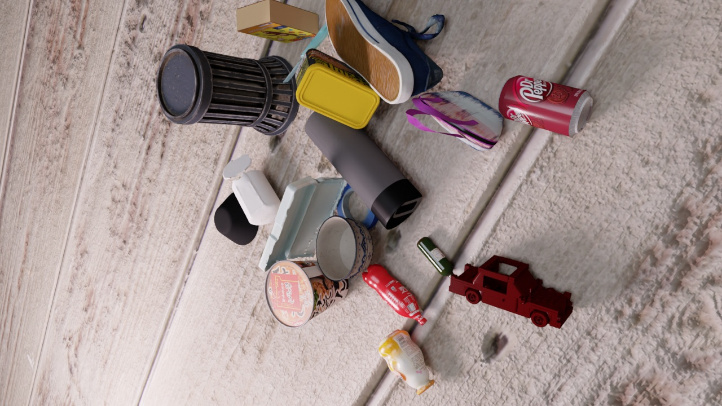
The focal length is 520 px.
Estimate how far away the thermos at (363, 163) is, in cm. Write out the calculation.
Opposite edges: (314, 111), (408, 217)
Real span across the line of sight: about 24.7 cm
Apparent span = sqrt((408 - 314)^2 + (217 - 111)^2) = 142 px
Distance = focal length * real span / apparent span = 520 * 24.7 / 142 = 90.5 cm
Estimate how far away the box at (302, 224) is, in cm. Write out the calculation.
Opposite edges: (307, 177), (266, 271)
Real span across the line of sight: about 18.8 cm
Apparent span = sqrt((307 - 266)^2 + (271 - 177)^2) = 103 px
Distance = focal length * real span / apparent span = 520 * 18.8 / 103 = 94.9 cm
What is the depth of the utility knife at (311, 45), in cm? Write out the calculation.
Opposite edges: (327, 27), (284, 82)
Real span across the line of sight: about 12.6 cm
Apparent span = sqrt((327 - 284)^2 + (82 - 27)^2) = 70 px
Distance = focal length * real span / apparent span = 520 * 12.6 / 70 = 93.6 cm
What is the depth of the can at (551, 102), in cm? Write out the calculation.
Opposite edges: (500, 93), (590, 116)
Real span across the line of sight: about 12.8 cm
Apparent span = sqrt((590 - 500)^2 + (116 - 93)^2) = 93 px
Distance = focal length * real span / apparent span = 520 * 12.8 / 93 = 71.6 cm
